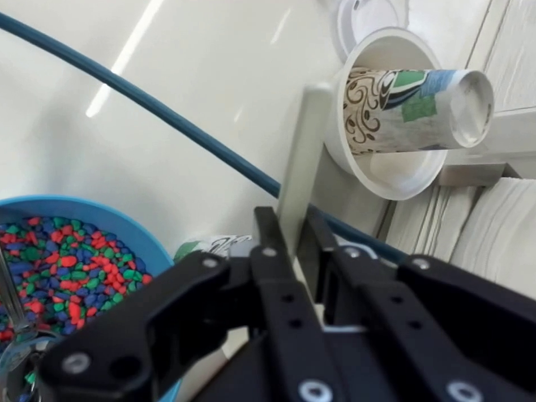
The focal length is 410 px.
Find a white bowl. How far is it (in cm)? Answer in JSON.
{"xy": [396, 174], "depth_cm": 41.5}
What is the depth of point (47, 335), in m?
0.25
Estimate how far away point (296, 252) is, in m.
0.17
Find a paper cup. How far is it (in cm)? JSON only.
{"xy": [414, 111], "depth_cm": 33.2}
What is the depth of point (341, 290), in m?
0.13
